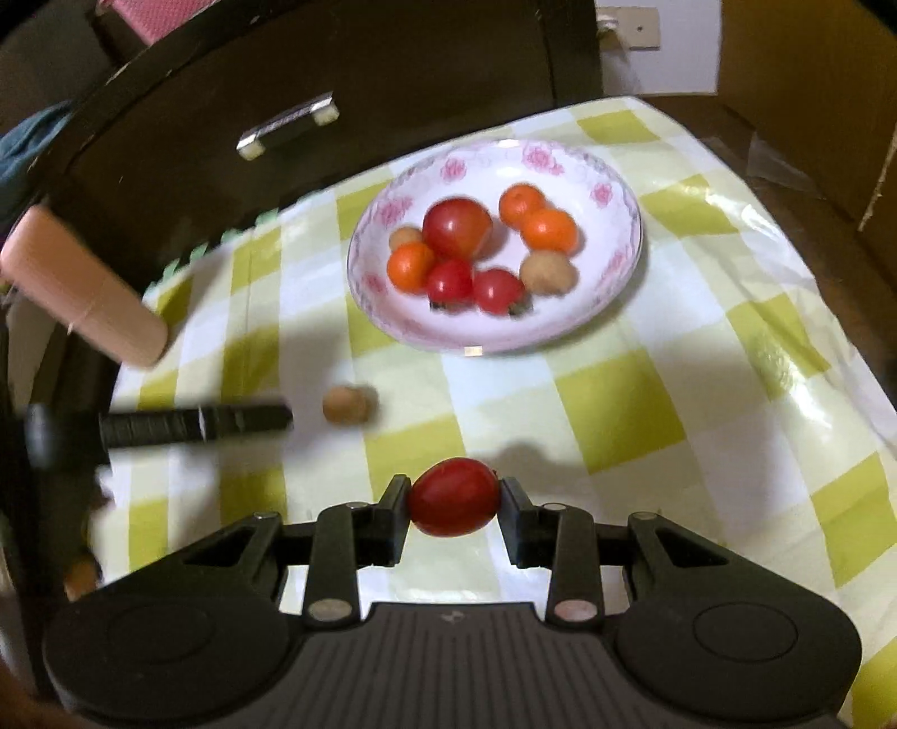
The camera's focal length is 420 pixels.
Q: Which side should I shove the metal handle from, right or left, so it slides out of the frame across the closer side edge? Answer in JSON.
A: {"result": "right"}
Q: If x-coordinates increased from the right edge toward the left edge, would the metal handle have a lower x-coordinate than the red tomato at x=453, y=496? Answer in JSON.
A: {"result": "no"}
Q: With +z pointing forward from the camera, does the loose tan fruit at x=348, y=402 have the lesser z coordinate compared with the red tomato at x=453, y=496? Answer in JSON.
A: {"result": "no"}
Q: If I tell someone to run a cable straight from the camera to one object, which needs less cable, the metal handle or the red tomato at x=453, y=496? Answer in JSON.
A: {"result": "the red tomato"}
